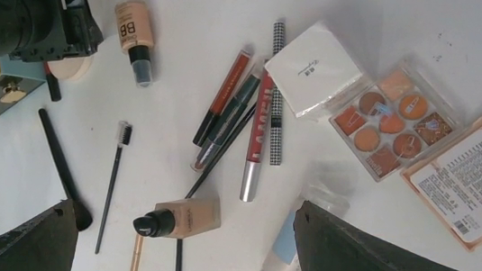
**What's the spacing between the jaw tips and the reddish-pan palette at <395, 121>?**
22.1 centimeters

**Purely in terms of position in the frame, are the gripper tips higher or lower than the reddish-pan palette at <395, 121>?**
lower

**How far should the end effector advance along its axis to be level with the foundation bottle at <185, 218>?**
10.0 centimeters

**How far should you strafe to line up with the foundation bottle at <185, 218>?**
0.2 centimeters left

